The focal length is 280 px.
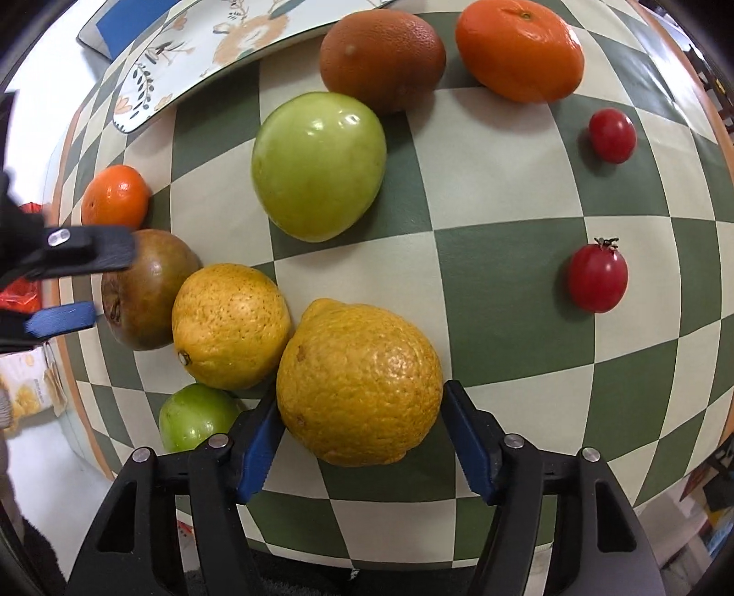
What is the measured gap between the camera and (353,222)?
102 millimetres

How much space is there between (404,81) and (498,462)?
130 millimetres

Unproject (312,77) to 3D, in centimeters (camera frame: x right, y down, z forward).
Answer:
(-2.7, -12.2, 10.8)

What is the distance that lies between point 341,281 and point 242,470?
0.084 meters

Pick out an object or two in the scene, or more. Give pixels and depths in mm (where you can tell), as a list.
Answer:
- table (505, 257): 105 mm
- snack packet (32, 390)

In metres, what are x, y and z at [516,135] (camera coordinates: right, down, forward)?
(0.068, -0.079, 0.095)

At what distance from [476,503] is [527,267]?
12.8cm

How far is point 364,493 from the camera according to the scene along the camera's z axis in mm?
137

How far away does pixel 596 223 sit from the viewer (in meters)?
0.092

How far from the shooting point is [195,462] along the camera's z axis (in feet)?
0.204

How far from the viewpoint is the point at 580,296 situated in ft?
0.299

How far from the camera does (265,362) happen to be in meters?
0.105

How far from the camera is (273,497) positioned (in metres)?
0.153

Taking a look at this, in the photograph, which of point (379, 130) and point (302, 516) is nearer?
point (379, 130)

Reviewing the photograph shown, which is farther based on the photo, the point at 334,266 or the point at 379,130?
the point at 334,266

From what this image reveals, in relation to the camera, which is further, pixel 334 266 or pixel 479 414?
pixel 334 266

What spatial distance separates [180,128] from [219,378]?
0.167 m

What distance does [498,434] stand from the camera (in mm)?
78
